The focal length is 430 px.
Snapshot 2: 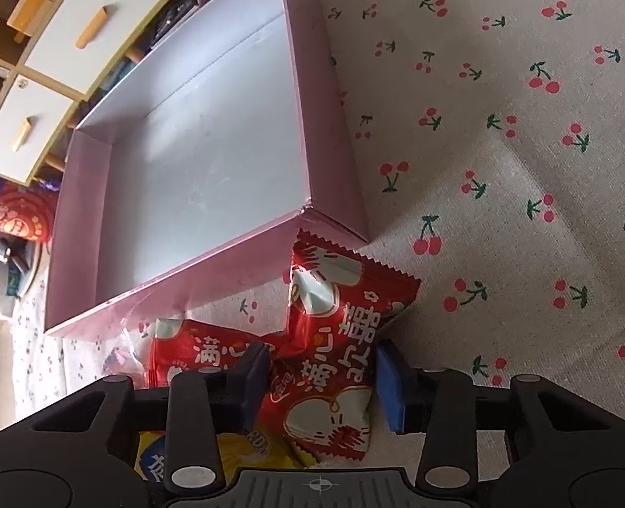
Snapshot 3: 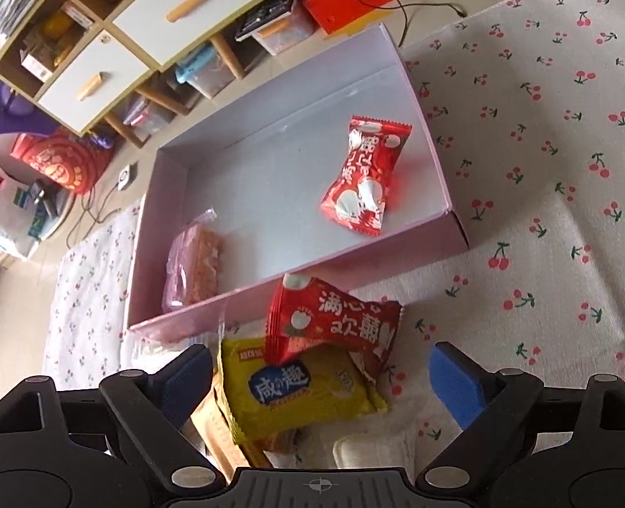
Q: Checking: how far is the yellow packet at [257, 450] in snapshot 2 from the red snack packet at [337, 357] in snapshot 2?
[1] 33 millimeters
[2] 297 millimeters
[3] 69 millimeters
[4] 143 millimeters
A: [3] 69 millimeters
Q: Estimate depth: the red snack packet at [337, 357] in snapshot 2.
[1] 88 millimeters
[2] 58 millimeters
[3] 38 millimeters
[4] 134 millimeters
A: [4] 134 millimeters
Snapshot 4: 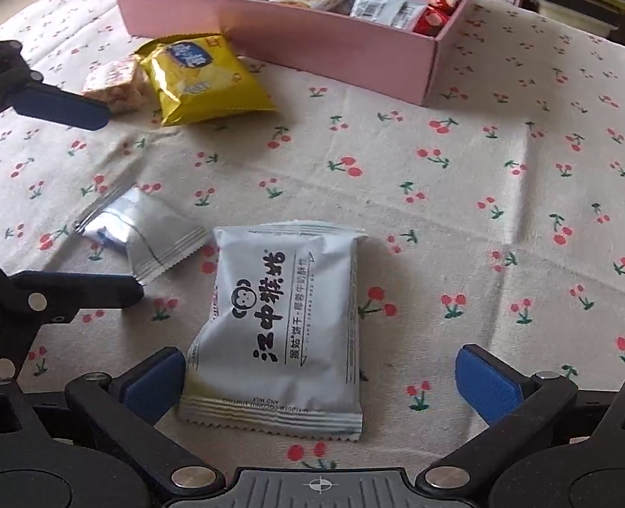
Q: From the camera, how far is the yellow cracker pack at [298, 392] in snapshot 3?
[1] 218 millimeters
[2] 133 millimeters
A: [1] 218 millimeters
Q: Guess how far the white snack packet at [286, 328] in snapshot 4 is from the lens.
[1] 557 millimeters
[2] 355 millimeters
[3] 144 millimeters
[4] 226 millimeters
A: [3] 144 millimeters
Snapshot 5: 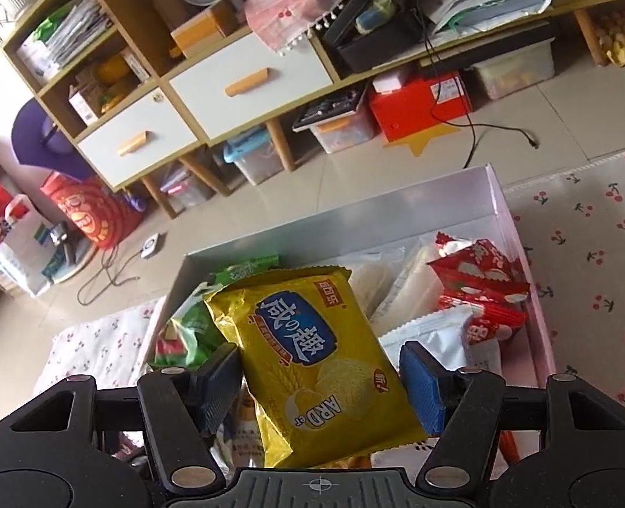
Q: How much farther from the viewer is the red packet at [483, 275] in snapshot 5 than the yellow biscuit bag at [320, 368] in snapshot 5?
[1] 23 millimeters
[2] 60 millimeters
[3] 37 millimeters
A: [2] 60 millimeters
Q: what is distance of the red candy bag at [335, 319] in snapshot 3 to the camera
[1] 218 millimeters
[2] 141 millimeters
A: [1] 218 millimeters
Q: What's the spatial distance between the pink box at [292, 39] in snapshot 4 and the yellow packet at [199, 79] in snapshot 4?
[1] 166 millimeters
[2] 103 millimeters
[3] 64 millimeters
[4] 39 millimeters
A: [3] 64 millimeters
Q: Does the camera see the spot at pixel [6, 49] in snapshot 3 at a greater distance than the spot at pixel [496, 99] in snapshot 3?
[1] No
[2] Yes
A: [2] Yes
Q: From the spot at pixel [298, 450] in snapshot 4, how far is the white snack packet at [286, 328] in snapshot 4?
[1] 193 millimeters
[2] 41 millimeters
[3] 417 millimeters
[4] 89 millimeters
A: [2] 41 millimeters
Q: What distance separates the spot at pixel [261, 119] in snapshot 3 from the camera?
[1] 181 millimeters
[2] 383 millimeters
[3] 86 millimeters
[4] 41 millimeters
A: [2] 383 millimeters
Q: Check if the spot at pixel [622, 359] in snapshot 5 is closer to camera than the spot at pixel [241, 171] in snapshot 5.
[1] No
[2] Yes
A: [2] Yes
